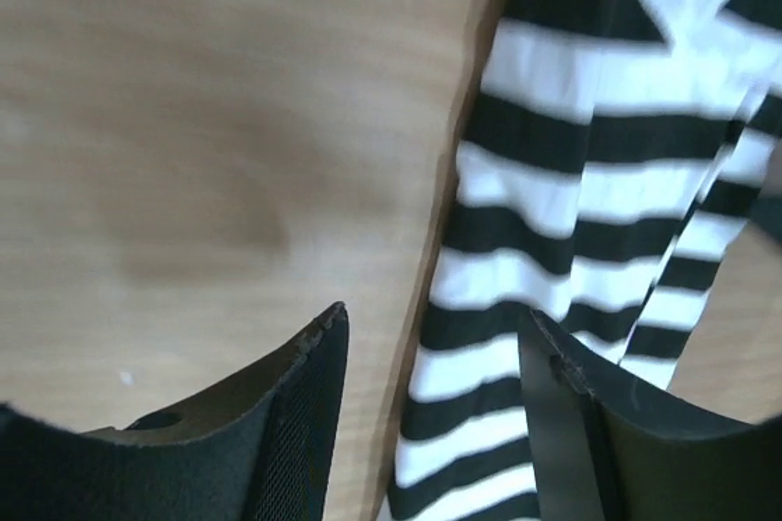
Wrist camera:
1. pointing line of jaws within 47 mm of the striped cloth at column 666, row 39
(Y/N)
N
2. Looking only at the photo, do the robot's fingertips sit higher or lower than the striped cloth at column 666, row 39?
lower
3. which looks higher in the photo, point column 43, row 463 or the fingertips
the fingertips
